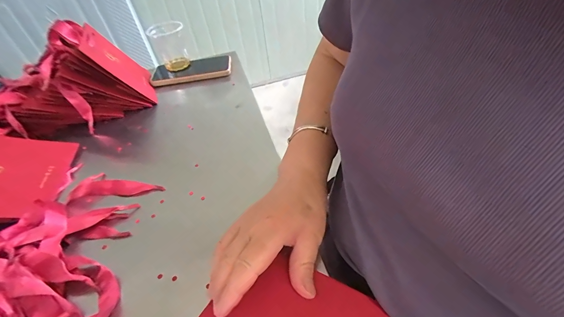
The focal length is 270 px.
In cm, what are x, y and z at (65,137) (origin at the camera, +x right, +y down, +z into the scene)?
(-38.7, -3.7, 47.7)

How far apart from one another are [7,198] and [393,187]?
494mm

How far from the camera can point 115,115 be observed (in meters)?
0.49

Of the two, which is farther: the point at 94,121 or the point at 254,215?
the point at 94,121

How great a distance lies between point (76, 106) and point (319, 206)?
0.45 m

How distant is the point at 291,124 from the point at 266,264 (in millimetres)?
1573

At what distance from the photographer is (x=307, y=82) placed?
0.37 m

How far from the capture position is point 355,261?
25.8cm

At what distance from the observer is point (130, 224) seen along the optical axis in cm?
31.8

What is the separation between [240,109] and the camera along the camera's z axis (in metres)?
0.47

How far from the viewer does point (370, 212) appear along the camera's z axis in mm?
236

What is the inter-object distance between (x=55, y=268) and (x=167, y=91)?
0.37 m

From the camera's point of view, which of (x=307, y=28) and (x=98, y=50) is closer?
(x=98, y=50)

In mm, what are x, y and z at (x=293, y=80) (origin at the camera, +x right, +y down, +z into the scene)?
(83, -573, 2044)

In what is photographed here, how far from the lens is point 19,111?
1.408 ft

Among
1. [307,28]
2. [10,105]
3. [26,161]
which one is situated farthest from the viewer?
[307,28]

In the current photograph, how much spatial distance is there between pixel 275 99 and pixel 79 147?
160.8 centimetres

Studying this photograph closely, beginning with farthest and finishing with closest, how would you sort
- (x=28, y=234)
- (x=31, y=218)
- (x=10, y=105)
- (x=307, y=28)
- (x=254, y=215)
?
(x=307, y=28) > (x=10, y=105) > (x=31, y=218) > (x=28, y=234) > (x=254, y=215)

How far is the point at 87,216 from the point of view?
1.030 ft

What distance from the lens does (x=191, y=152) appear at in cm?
41.8

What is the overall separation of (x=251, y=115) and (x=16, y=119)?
37.7cm

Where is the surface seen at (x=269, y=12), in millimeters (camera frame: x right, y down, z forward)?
(-24, -278, 527)

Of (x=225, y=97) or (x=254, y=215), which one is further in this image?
(x=225, y=97)
